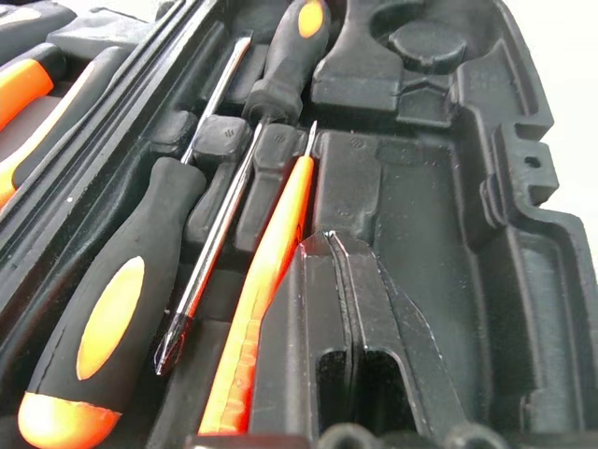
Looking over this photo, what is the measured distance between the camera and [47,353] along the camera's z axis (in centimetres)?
8.8

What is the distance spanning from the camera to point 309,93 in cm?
15.2

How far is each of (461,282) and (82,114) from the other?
14.4cm

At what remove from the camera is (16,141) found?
0.138 m

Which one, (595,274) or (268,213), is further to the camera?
(268,213)

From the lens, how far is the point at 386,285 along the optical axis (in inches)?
2.81

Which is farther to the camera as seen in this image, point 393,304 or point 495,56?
point 495,56

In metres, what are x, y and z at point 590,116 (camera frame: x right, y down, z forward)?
(0.136, -0.051, 0.170)

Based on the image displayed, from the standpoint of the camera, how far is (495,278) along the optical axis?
0.347ft

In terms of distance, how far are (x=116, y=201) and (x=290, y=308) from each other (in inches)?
3.10

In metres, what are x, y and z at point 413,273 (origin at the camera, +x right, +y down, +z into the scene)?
(0.036, 0.015, 0.117)

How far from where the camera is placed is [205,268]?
0.107 m

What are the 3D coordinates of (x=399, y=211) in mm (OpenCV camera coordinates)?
(36, -5, 131)

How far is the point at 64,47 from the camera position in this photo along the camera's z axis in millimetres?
170

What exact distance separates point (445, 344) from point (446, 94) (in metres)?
0.104

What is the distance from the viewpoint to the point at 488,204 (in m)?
0.113

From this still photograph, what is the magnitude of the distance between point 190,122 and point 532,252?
120 millimetres

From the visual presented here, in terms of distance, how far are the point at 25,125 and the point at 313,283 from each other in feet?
0.465

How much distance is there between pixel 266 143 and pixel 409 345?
88 mm

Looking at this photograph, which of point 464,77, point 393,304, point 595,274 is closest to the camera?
point 393,304

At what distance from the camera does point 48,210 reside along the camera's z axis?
10.9cm

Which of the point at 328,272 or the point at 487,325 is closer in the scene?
the point at 328,272

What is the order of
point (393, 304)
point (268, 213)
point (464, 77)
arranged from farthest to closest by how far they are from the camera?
1. point (464, 77)
2. point (268, 213)
3. point (393, 304)
